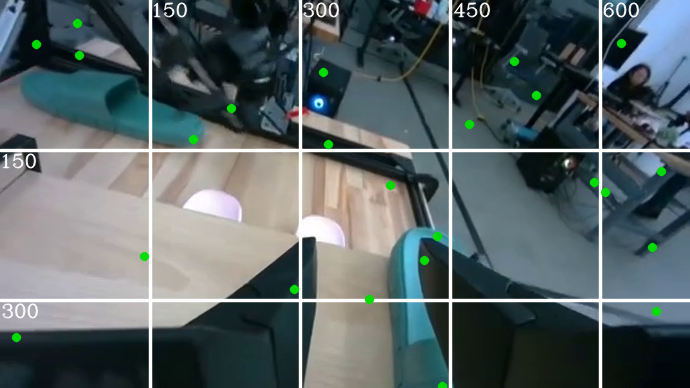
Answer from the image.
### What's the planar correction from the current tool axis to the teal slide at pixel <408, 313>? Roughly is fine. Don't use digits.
right one inch; down five inches

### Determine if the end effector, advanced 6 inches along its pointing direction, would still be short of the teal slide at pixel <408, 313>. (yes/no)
no

